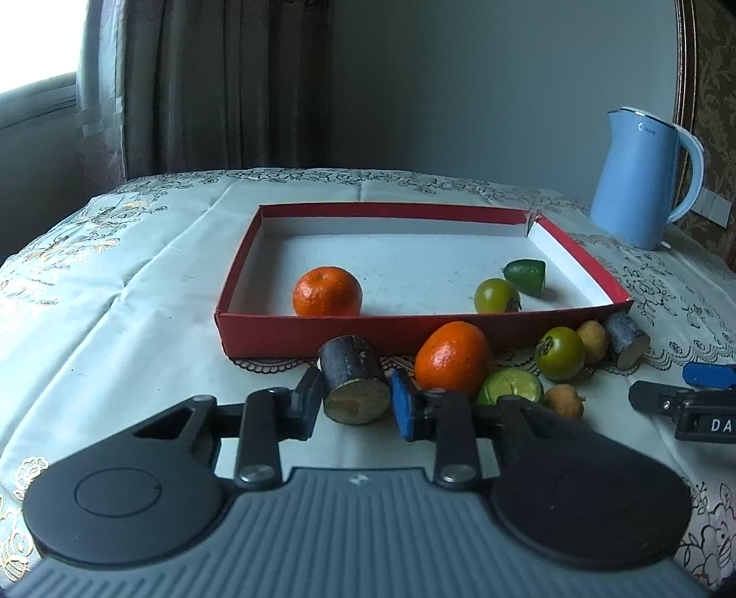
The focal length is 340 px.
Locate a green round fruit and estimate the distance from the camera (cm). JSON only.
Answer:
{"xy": [560, 353], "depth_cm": 18.2}

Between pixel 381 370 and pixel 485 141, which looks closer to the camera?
pixel 381 370

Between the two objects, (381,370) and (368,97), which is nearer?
(381,370)

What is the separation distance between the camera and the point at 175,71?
0.547 meters

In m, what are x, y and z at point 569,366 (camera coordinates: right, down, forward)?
(0.130, 0.045, 0.180)

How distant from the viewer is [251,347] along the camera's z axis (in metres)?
0.194

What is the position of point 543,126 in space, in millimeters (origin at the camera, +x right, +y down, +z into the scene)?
(619, -558, 927)

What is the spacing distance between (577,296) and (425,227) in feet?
0.573

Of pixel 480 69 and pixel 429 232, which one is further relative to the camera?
pixel 480 69

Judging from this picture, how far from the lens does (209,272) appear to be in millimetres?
281

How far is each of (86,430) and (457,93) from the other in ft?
4.083

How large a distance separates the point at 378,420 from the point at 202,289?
17.6 centimetres

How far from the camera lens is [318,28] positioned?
3.244 ft

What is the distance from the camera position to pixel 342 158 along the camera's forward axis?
1.267 m

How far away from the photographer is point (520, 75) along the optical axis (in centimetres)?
87.5

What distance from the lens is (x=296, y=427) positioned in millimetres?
98

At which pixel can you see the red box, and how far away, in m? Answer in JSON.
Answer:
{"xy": [322, 329], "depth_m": 0.188}

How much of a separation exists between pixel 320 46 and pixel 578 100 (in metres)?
0.939

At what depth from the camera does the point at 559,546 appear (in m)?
0.036
